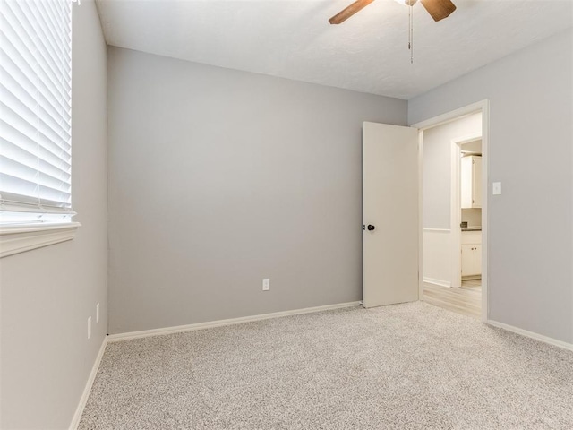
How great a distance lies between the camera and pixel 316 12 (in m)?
2.24

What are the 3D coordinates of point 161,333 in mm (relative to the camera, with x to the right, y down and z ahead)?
(-1053, 1000, 2770)

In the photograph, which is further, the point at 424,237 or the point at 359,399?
the point at 424,237

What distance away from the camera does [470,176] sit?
519cm

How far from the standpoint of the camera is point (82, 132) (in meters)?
1.76

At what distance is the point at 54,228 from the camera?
113cm

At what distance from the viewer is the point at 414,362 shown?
7.20 ft

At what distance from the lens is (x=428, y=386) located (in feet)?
6.18

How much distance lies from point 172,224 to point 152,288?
56 centimetres

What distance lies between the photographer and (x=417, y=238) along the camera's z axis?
3.83 m

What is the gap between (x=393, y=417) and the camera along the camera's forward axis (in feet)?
5.25

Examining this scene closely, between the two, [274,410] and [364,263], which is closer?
[274,410]

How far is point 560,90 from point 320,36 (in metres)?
1.87

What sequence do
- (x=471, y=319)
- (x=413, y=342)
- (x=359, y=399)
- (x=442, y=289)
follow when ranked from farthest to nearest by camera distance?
(x=442, y=289)
(x=471, y=319)
(x=413, y=342)
(x=359, y=399)

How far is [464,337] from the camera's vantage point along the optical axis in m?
2.66

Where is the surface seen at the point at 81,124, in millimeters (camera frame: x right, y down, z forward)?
(-1081, -476, 1736)

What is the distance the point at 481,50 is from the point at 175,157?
2.75 m

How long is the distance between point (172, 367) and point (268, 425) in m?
0.87

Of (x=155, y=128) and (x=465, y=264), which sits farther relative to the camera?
(x=465, y=264)

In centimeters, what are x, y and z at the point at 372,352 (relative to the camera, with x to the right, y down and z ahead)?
(62, 99, 236)

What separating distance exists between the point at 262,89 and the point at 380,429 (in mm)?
2859

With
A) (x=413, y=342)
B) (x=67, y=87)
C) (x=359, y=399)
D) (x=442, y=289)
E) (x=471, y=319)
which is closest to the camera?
(x=67, y=87)

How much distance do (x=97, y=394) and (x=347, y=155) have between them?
2973 mm
